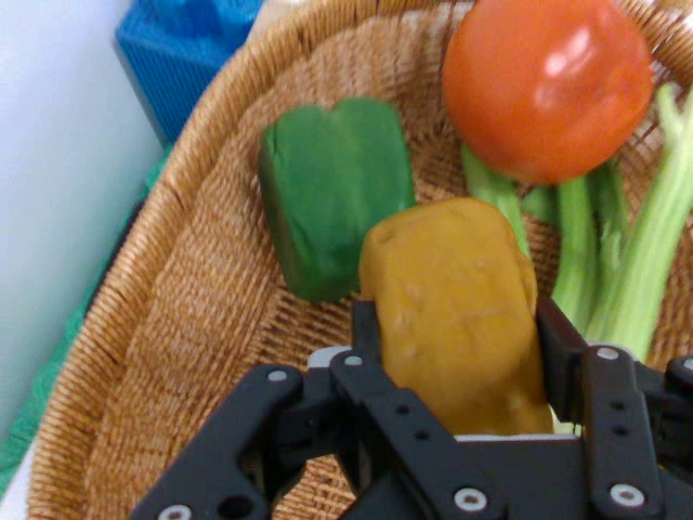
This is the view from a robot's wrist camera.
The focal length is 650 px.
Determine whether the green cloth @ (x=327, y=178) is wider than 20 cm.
No.
